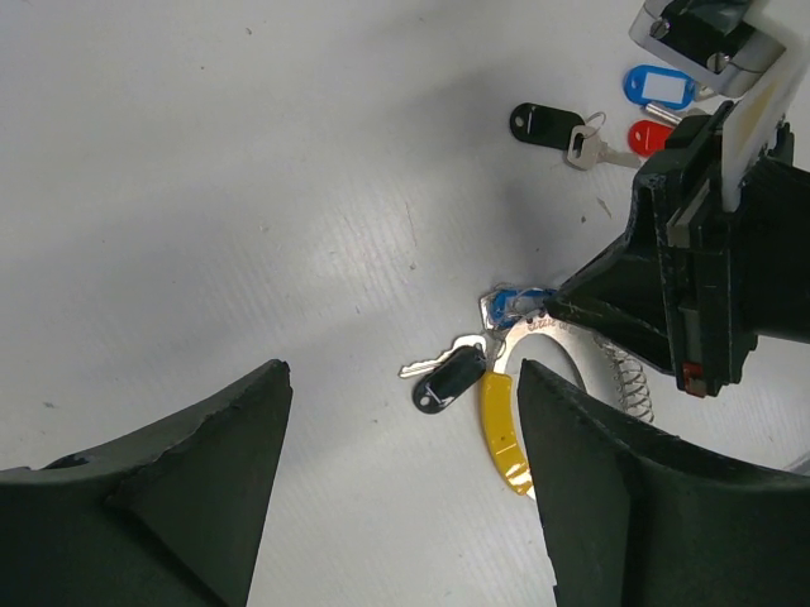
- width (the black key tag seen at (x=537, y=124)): 22 mm
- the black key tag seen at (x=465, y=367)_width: 21 mm
